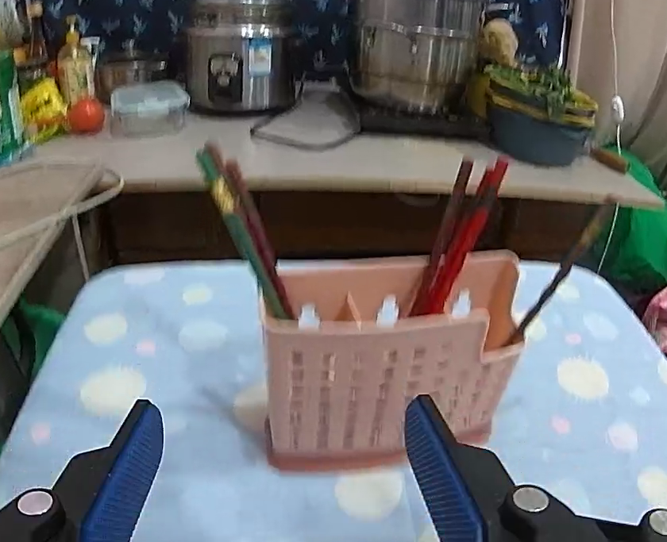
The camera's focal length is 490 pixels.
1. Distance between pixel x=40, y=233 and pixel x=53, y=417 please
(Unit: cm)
23.7 cm
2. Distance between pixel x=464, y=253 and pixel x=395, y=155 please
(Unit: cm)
55.9 cm
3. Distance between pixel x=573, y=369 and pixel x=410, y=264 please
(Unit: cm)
25.1 cm
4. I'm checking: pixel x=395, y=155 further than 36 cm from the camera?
yes
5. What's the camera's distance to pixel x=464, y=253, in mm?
326 mm
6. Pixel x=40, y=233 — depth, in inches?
19.3 in
